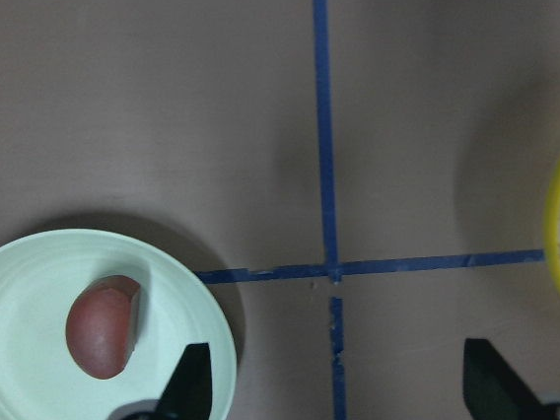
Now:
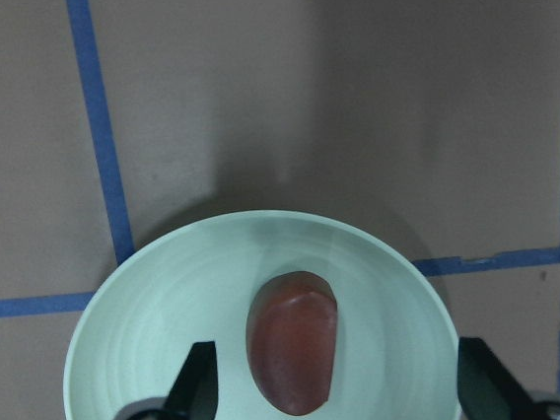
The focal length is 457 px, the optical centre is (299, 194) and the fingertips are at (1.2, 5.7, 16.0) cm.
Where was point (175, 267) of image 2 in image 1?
[24, 268]
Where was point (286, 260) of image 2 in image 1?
[111, 267]
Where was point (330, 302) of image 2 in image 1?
[125, 296]
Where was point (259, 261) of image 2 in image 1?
[91, 267]
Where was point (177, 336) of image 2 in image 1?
[28, 321]
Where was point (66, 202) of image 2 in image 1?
out of view
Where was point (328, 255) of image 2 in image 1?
[142, 265]
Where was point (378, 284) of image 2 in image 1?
[178, 287]
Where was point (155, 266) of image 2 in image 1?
[6, 266]
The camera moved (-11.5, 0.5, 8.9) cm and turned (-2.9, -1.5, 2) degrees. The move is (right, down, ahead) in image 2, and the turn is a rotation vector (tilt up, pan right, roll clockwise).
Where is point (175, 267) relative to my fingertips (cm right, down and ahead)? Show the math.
In image 1: (24, 268)
Lens distortion: small
With the camera's turn undone = (24, 268) rotated by (2.9, 1.5, -2) degrees = (44, 253)
Parallax in x = 44 - 175 = -131 px
Pixels from centre = 44 - 299 = -255 px
Depth = (focal length * move right - pixels from centre * move ahead) / parallax = (457 * (-11.5) - (-255) * 8.9) / (-131) = (-5255.5 - (-2269.5)) / (-131) = -2986 / (-131) = 22.8 cm
Right of the camera = (x - centre x) * depth / focal length = (175 - 299) * 22.8 / 457 = -6.2 cm
Down from the camera = (y - centre y) * depth / focal length = (267 - 194) * 22.8 / 457 = 3.6 cm
Offset = (right, down, depth) - fingertips = (-6.2, 3.6, 22.8) - (1.2, 5.7, 16.0) = (-7.4, -2.1, 6.8) cm
Is that point where the fingertips would close? no
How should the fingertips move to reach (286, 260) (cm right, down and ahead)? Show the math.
In image 1: (111, 267)
Lens distortion: small
With the camera's turn undone = (111, 267) rotated by (2.9, 1.5, -2) degrees = (128, 249)
Parallax in x = 128 - 286 = -158 px
Pixels from centre = 128 - 299 = -171 px
Depth = (focal length * move right - pixels from centre * move ahead) / parallax = (457 * (-11.5) - (-171) * 8.9) / (-158) = (-5255.5 - (-1521.9)) / (-158) = -3733.6 / (-158) = 23.6 cm
Right of the camera = (x - centre x) * depth / focal length = (286 - 299) * 23.6 / 457 = -0.7 cm
Down from the camera = (y - centre y) * depth / focal length = (260 - 194) * 23.6 / 457 = 3.4 cm
Offset = (right, down, depth) - fingertips = (-0.7, 3.4, 23.6) - (1.2, 5.7, 16.0) = (-1.9, -2.3, 7.6) cm
Is that point where the fingertips would close? no
